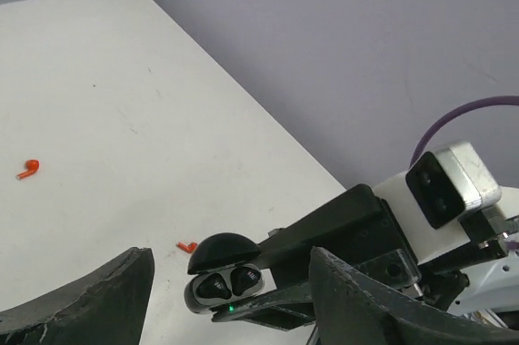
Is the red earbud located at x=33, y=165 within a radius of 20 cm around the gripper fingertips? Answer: No.
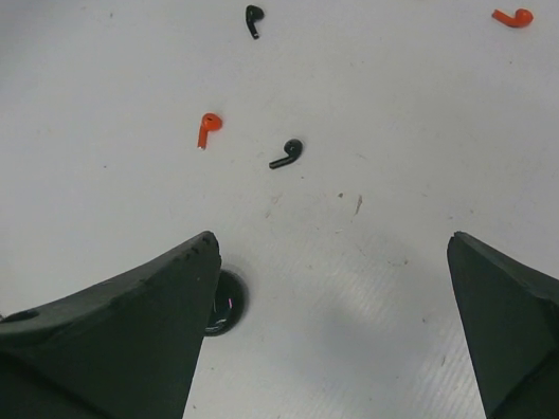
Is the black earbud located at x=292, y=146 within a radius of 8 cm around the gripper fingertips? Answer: No.
